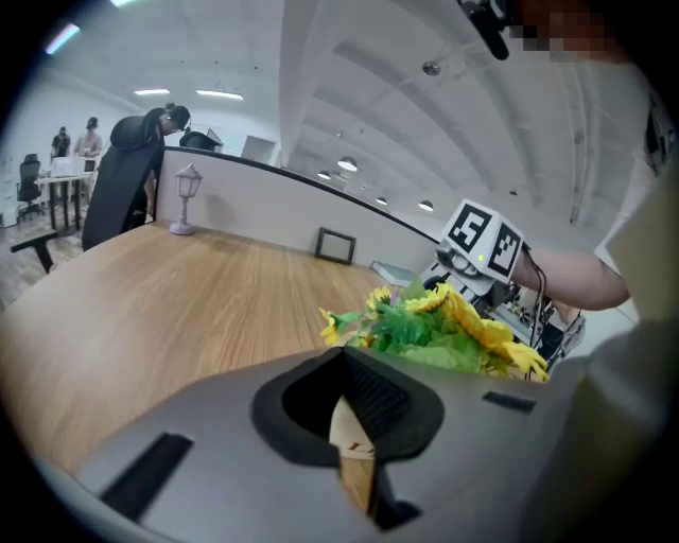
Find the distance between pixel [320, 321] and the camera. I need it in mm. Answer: 262mm
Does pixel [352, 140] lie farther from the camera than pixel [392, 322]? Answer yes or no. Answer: yes
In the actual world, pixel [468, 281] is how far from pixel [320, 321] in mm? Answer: 227mm
